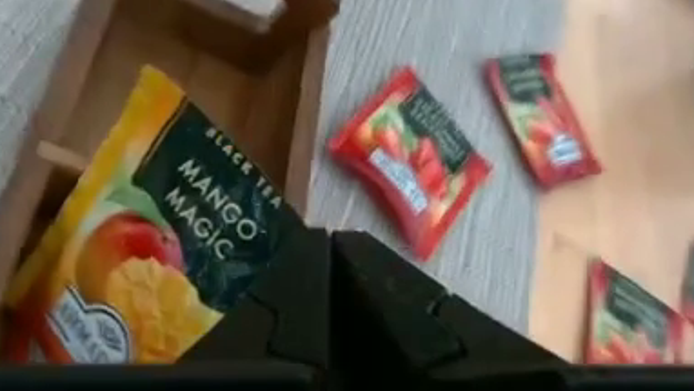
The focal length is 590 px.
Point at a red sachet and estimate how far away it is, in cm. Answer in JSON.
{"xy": [402, 144], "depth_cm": 26.3}
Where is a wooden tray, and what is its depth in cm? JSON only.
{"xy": [244, 57], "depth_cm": 21.8}
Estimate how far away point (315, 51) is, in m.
0.196
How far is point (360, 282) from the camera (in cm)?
8.0
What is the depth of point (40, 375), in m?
0.035
